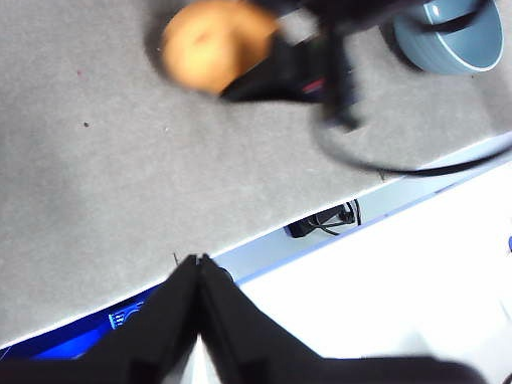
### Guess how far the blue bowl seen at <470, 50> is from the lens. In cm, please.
Depth: 46.7 centimeters.

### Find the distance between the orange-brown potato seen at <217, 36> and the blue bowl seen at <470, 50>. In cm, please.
I'd say 31.7 centimeters.

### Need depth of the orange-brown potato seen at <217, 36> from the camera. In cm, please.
Estimated at 29.5 centimeters.

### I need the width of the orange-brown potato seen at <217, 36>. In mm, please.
Around 73 millimeters, I'd say.

